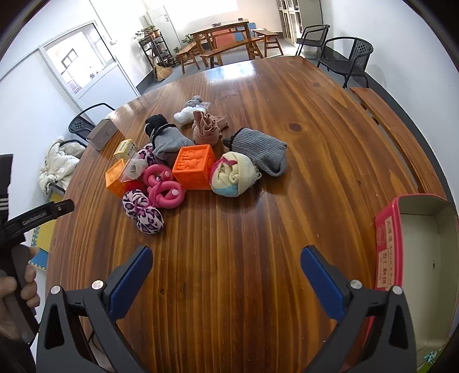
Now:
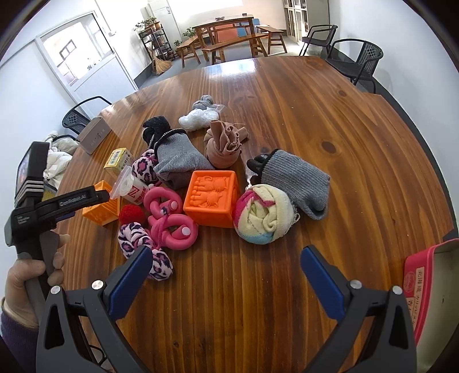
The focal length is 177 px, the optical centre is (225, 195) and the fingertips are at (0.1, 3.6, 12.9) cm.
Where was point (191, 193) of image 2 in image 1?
[178, 162]
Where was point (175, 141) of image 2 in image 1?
[168, 132]
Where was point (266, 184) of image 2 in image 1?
[233, 151]
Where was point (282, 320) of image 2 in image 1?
[251, 264]
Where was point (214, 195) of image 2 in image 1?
[194, 161]
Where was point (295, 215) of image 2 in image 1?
[257, 174]
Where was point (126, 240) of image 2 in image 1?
[129, 201]
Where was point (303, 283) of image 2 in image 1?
[269, 230]
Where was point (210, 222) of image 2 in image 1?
[193, 185]
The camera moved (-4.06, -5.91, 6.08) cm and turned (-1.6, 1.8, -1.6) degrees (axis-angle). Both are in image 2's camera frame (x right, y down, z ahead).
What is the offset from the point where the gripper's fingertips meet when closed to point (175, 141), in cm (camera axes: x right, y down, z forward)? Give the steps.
Match in image 1: (168, 132)
Lens distortion: too large to triangulate
Estimated depth ≈ 26.1 cm
Right of the camera ≈ -7.9 cm
Down from the camera ≈ -8.5 cm
Offset = (right, down, depth) − fingertips = (-7.9, -8.5, 26.1) − (0.1, 3.6, 12.9) = (-8.0, -12.1, 13.2) cm
Between the fingers? no
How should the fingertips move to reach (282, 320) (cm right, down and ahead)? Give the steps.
Match in image 1: (251, 264)
Lens distortion: too large to triangulate
Estimated depth ≈ 15.6 cm
Right of the camera ≈ 6.5 cm
Down from the camera ≈ 14.2 cm
Offset = (right, down, depth) − fingertips = (6.5, 14.2, 15.6) − (0.1, 3.6, 12.9) = (6.4, 10.6, 2.7) cm
Between the fingers? no
